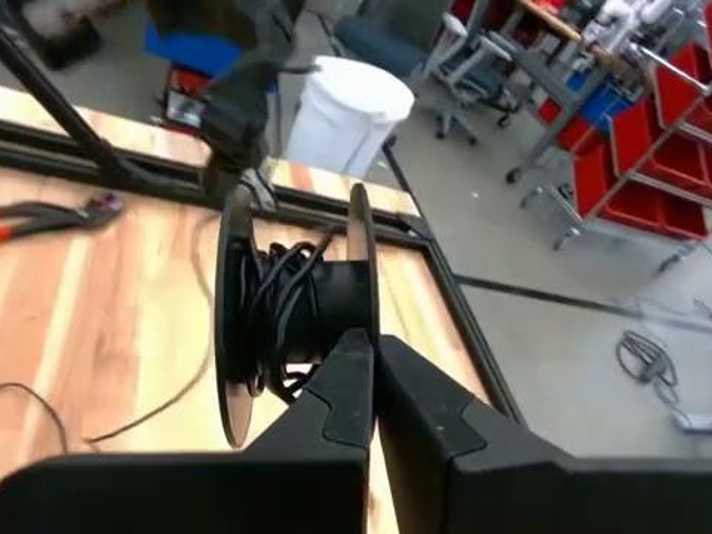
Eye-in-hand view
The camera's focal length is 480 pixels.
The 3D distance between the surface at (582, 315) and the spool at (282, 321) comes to 282cm.
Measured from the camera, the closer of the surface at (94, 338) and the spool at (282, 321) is the spool at (282, 321).
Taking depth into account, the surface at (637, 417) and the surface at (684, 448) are 24cm apart.
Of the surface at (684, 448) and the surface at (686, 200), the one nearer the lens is the surface at (684, 448).
